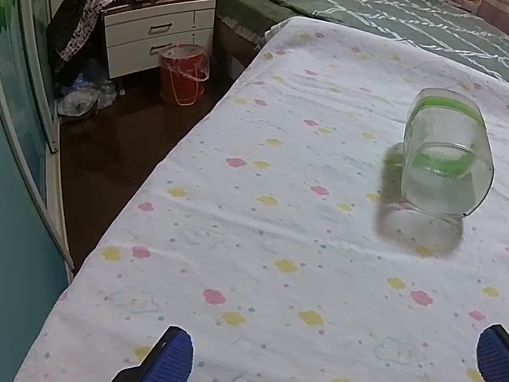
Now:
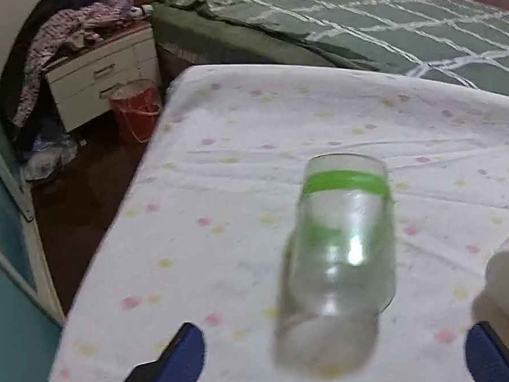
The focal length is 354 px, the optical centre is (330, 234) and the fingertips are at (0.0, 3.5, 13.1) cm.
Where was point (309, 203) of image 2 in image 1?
[426, 112]
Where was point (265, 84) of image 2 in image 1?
[364, 45]
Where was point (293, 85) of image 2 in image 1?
[388, 52]
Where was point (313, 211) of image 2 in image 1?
[431, 117]
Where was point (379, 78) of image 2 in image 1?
[459, 66]
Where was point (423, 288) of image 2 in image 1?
[494, 215]
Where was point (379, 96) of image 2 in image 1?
[457, 79]
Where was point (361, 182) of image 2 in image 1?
[466, 110]
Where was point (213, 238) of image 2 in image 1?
[320, 135]
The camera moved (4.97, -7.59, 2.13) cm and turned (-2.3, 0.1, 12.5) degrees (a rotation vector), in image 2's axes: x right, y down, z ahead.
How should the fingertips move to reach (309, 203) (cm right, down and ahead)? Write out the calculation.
Match in image 1: (426, 112)
Lens distortion: too large to triangulate
Depth by eye ≈ 17.2 cm
Right of the camera = (x - centre x) * depth / focal length = (309 - 330) * 17.2 / 354 = -1.0 cm
Down from the camera = (y - centre y) * depth / focal length = (203 - 234) * 17.2 / 354 = -1.5 cm
Offset = (right, down, depth) - fingertips = (-1.0, -1.5, 17.2) - (0.0, 3.5, 13.1) = (-1.0, -5.0, 4.1) cm
Would closing now pinch that exact spot? no
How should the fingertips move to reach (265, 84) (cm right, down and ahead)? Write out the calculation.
Match in image 1: (364, 45)
Lens distortion: too large to triangulate
Depth by eye ≈ 30.3 cm
Right of the camera ≈ -6.0 cm
Down from the camera ≈ -13.9 cm
Offset = (right, down, depth) - fingertips = (-6.0, -13.9, 30.3) - (0.0, 3.5, 13.1) = (-6.0, -17.4, 17.2) cm
Would closing now pinch that exact spot? no
